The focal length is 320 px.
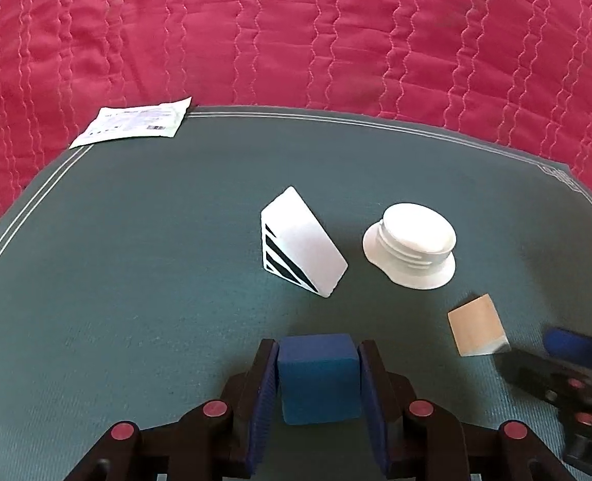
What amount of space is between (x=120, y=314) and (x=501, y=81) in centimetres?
53.1

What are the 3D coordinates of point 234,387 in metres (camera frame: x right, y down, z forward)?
(-0.020, 0.045, 0.090)

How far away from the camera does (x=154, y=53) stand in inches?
14.11

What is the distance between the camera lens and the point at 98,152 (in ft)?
0.991

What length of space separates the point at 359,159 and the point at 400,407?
264 millimetres

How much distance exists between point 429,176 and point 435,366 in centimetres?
20.9

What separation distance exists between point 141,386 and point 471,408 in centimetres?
16.3

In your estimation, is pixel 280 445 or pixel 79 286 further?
pixel 79 286

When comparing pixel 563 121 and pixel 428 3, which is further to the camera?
pixel 563 121

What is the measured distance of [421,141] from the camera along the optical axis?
14.28 inches

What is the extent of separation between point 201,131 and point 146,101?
0.502 feet

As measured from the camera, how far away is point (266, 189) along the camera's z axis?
25.4cm

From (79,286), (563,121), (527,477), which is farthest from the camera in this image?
(563,121)

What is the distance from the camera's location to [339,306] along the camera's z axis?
171mm

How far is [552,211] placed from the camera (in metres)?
0.284

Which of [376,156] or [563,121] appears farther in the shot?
[563,121]

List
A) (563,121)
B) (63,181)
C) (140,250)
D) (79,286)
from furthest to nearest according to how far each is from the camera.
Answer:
1. (563,121)
2. (63,181)
3. (140,250)
4. (79,286)

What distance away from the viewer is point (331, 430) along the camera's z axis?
0.391ft

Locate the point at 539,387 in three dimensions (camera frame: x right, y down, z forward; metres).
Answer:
(0.114, 0.068, 0.104)

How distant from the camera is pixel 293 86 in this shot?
0.395m

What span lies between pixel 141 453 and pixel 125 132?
361mm

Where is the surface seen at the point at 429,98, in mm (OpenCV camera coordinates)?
(186, -208, 393)

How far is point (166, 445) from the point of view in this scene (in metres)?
0.066
